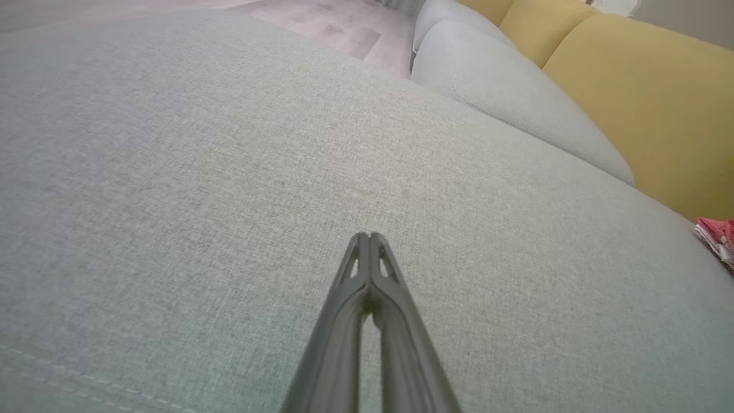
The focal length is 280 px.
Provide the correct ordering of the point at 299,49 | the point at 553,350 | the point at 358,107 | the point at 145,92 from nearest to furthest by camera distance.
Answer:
1. the point at 553,350
2. the point at 145,92
3. the point at 358,107
4. the point at 299,49

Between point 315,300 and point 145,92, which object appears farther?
point 145,92

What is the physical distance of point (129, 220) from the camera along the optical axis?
14.3 centimetres

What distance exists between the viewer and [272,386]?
126 millimetres

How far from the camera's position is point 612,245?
27.0 centimetres

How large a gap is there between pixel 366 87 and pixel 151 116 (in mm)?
216

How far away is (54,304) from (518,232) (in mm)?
289

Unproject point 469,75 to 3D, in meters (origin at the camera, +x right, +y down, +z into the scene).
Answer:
(0.252, -0.354, 0.682)

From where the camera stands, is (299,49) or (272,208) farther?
(299,49)

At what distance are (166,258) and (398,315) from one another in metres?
0.13

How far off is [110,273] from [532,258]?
0.27 meters

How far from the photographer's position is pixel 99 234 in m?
0.14

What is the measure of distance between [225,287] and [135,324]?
0.04 meters

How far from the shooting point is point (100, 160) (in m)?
0.16

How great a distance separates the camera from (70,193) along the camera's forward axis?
0.14 m

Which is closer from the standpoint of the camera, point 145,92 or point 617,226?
point 145,92

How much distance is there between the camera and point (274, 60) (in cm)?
29.6

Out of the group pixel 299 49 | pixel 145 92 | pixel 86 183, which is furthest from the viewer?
pixel 299 49

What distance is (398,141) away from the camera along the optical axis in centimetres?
26.0

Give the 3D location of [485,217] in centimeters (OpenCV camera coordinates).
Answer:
(9.9, -0.1, 23.2)

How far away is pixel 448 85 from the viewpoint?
26.18 inches

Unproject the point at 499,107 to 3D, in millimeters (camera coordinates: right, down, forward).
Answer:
(292, -246, 610)

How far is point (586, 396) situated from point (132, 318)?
0.26m
